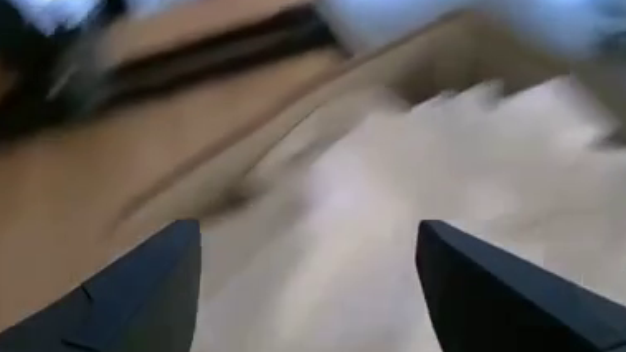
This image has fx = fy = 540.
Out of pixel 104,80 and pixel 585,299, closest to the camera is pixel 585,299.
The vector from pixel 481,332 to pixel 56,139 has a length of 62 cm.
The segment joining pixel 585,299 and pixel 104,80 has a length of 66 cm.
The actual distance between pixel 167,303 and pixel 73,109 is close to 63 cm.
